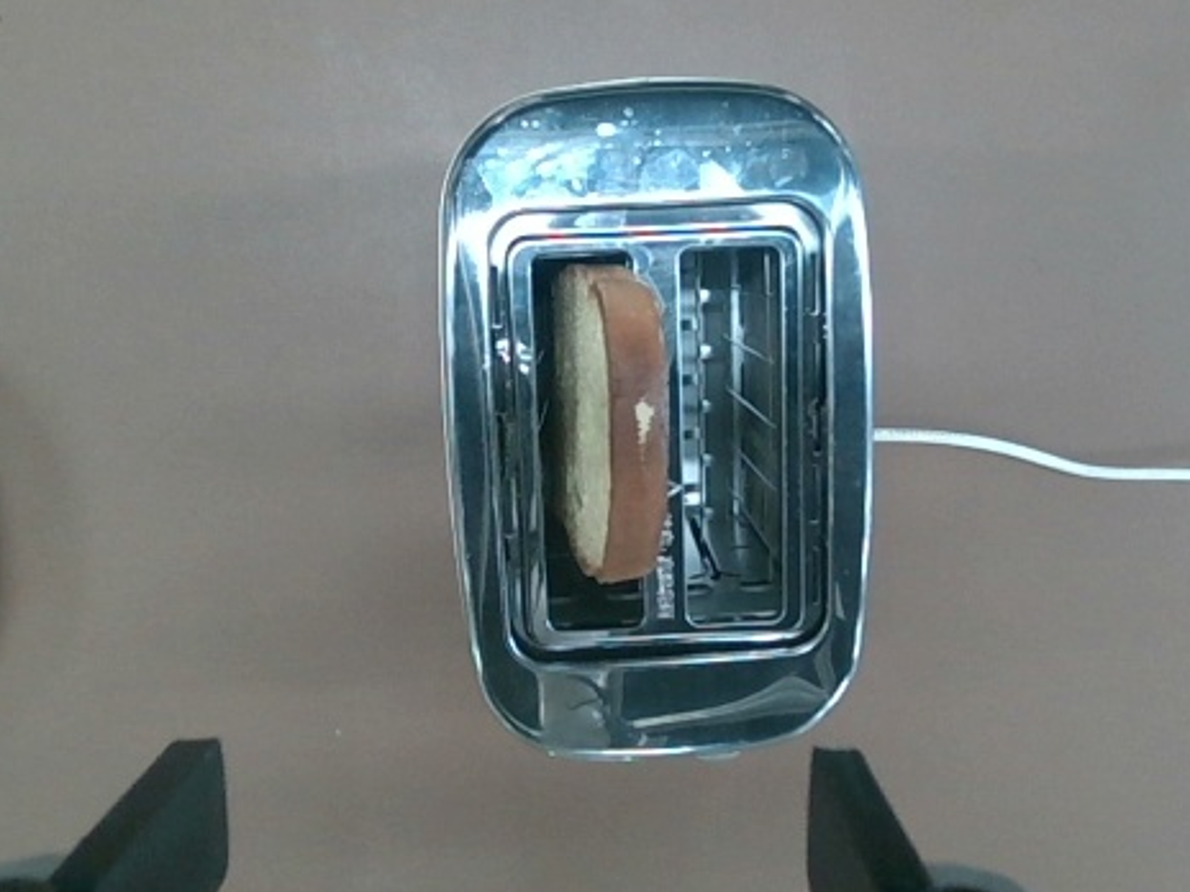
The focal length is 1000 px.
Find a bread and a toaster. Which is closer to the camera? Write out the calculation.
Bread: pixel (606, 308), depth: about 30.7 cm
Toaster: pixel (716, 188), depth: about 34.1 cm
Compare the depths: 30.7 < 34.1
Answer: bread
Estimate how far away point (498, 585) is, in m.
0.366
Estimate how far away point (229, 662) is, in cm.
55.6
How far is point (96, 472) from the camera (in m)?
0.538
